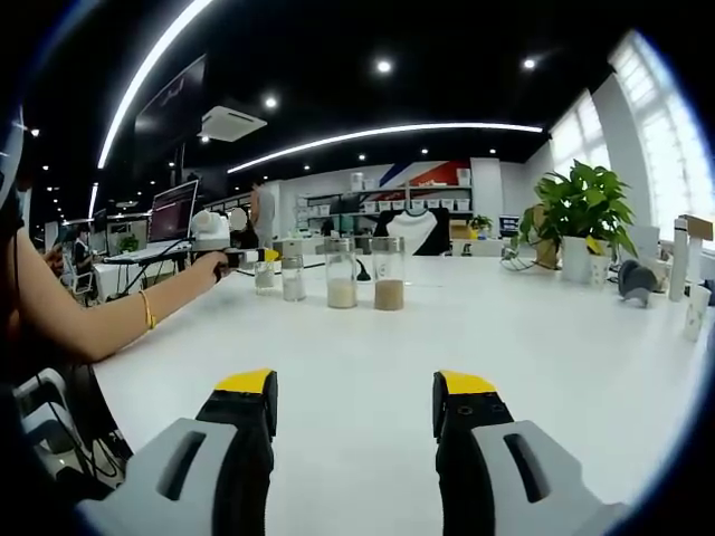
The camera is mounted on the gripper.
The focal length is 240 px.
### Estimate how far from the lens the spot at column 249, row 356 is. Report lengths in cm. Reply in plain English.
The spot at column 249, row 356 appears at a camera distance of 24.3cm.

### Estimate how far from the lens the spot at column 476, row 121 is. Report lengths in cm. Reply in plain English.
The spot at column 476, row 121 appears at a camera distance of 319.0cm.

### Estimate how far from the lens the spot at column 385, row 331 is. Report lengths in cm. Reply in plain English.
The spot at column 385, row 331 appears at a camera distance of 31.5cm.

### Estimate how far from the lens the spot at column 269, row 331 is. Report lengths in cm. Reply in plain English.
The spot at column 269, row 331 appears at a camera distance of 31.9cm.

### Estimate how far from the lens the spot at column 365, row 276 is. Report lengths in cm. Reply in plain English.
The spot at column 365, row 276 appears at a camera distance of 61.0cm.

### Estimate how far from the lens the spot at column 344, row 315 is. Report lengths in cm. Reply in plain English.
The spot at column 344, row 315 appears at a camera distance of 37.8cm.

